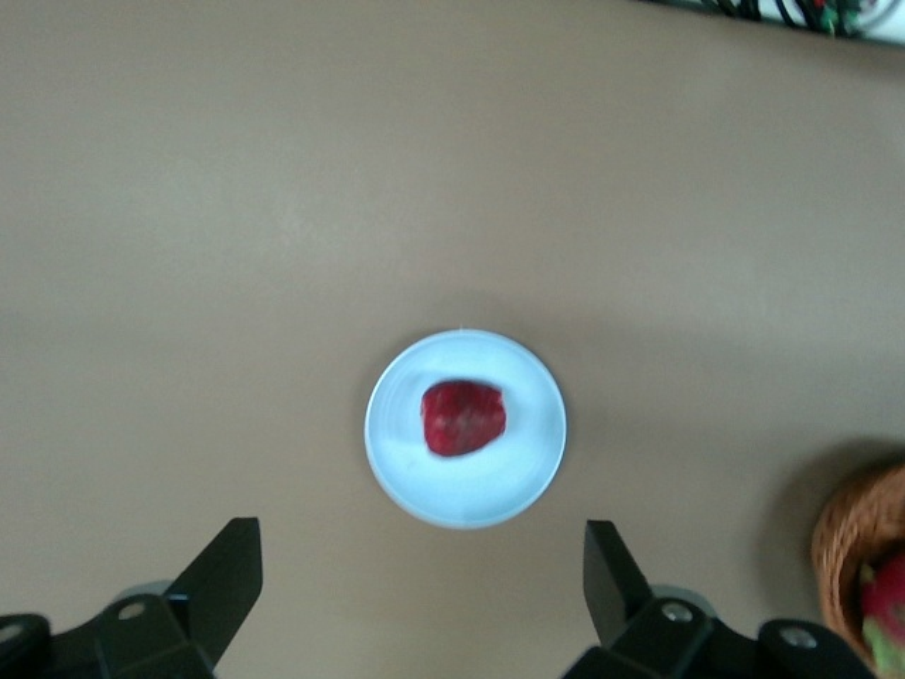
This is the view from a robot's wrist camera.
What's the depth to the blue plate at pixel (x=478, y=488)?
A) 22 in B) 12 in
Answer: A
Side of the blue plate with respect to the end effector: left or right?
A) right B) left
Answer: A
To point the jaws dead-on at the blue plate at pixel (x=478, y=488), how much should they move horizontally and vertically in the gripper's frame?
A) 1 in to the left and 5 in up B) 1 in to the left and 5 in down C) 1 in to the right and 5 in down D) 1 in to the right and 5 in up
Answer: C
